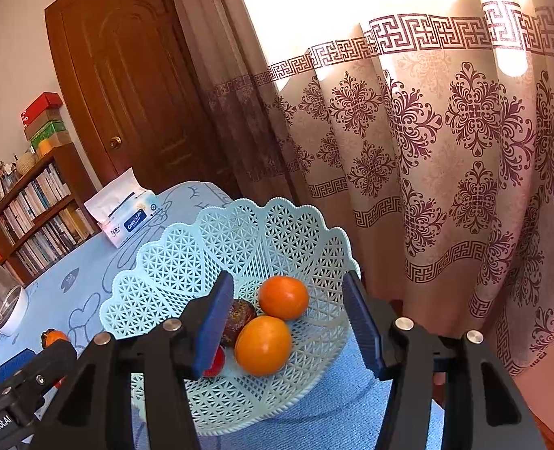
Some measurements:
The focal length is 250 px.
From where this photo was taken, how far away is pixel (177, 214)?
Around 40.9 cm.
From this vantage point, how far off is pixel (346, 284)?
Its depth is about 10.7 cm.
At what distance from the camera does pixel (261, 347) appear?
Estimated at 14.2 cm.
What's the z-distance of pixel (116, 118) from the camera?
I'd estimate 108.1 cm.
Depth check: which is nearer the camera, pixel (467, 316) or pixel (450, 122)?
The nearer one is pixel (450, 122).
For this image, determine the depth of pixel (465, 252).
Depth: 39.6 cm.
